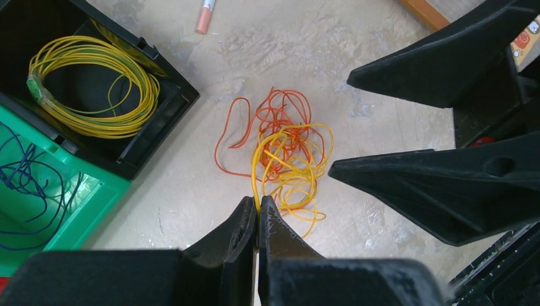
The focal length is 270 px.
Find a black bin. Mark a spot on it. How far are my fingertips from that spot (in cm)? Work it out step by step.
Where the fingertips would meet: pixel (259, 202), depth: about 14.8 cm
Black bin: pixel (36, 21), depth: about 27.6 cm
Forward = object depth - fingertip depth = 27.6 - 14.8 = 12.8 cm
Right of the fingertips: about -23.4 cm
Down from the fingertips: about -16.1 cm
Distance = sqrt(forward^2 + right^2 + down^2) = sqrt(12.8^2 + (-23.4)^2 + (-16.1)^2) = 31.2 cm
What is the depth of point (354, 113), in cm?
35.5
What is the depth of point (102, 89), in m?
0.318
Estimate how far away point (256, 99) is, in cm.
34.3
